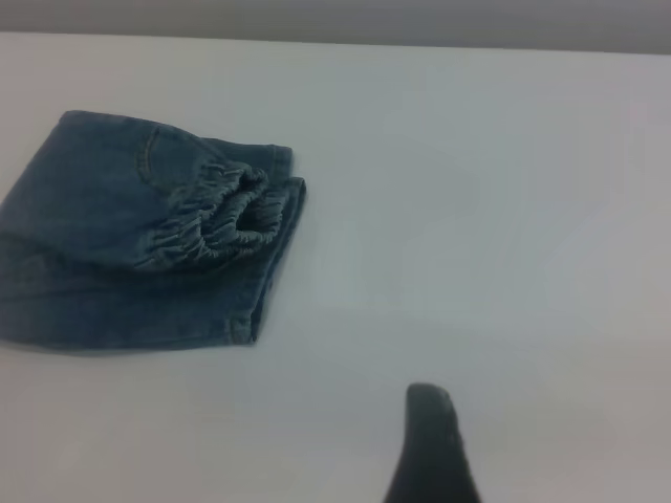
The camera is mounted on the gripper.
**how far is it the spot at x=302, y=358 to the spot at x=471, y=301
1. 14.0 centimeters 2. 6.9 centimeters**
1. 14.0 centimeters

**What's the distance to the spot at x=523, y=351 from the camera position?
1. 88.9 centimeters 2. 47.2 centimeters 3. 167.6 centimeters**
2. 47.2 centimeters

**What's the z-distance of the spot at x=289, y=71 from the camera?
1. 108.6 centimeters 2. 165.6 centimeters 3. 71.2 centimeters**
3. 71.2 centimeters

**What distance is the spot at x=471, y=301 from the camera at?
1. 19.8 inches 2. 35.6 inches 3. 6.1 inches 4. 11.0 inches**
1. 19.8 inches

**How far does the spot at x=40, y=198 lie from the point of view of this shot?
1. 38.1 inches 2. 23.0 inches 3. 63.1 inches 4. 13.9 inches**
2. 23.0 inches

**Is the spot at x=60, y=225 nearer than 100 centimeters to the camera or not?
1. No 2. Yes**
2. Yes

